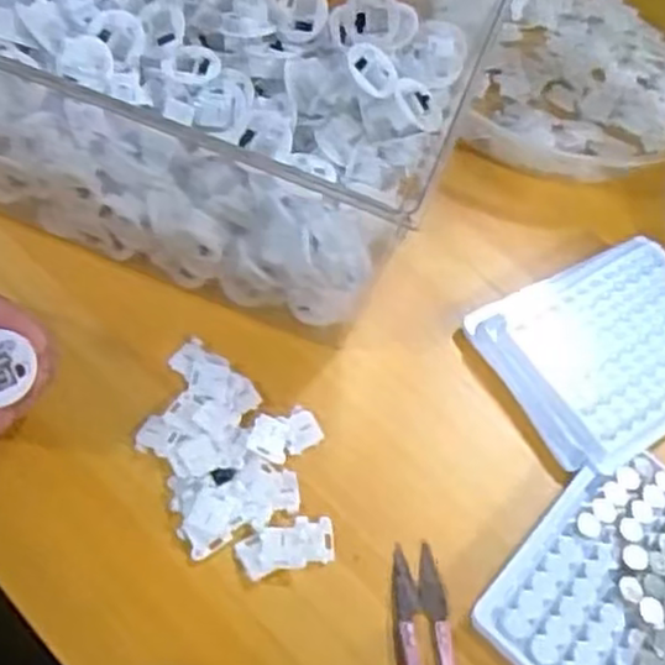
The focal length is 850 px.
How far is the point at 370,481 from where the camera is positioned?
0.433m

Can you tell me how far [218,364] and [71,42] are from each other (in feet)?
0.606

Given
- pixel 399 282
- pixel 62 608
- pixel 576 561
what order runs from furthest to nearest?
pixel 399 282
pixel 576 561
pixel 62 608

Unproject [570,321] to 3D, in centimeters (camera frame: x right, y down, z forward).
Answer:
(13.0, -0.6, 47.4)

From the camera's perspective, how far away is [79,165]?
0.417 meters

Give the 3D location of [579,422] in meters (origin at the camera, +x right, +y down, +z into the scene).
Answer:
(0.125, 0.045, 0.446)

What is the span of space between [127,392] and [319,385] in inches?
3.91

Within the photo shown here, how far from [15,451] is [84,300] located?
89 millimetres

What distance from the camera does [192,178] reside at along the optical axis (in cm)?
44.9

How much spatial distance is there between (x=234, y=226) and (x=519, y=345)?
16.5cm

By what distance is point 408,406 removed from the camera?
0.460 metres

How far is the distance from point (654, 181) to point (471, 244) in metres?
0.131

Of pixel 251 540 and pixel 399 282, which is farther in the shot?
pixel 399 282

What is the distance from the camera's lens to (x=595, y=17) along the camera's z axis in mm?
630

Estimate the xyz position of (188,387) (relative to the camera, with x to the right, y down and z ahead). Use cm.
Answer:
(-7.4, 2.8, 43.9)

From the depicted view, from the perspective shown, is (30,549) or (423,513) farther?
(423,513)

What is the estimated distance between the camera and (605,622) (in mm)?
409

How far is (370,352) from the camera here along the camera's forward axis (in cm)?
47.0

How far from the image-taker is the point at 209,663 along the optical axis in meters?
0.381

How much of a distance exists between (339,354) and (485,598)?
14.1 cm

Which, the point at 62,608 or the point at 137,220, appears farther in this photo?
the point at 137,220

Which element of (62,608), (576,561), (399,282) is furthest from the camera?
(399,282)

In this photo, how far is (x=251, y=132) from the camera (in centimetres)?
44.9
